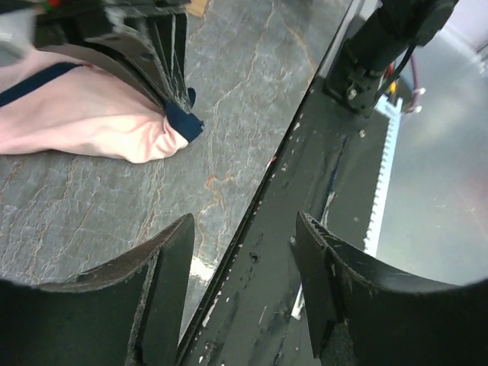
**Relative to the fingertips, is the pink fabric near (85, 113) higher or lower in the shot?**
higher

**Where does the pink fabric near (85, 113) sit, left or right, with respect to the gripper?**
left

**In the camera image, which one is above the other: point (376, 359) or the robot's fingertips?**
the robot's fingertips

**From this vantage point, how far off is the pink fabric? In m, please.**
0.216 m

